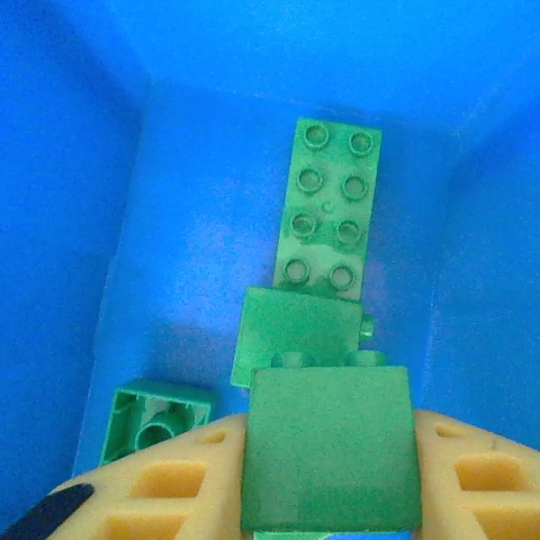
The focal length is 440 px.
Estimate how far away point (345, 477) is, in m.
0.076
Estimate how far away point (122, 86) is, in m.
0.152
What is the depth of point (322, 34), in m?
0.137
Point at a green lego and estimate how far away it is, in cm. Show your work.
Pixel: (331, 450)
Endpoints: (245, 449), (415, 449)
Size in pixels = 415 − 245 = 170 px
Real size ≈ 3.0 cm
Depth = focal length × real size ÷ size in pixels = 440 × 3.0 ÷ 170 = 7.8 cm
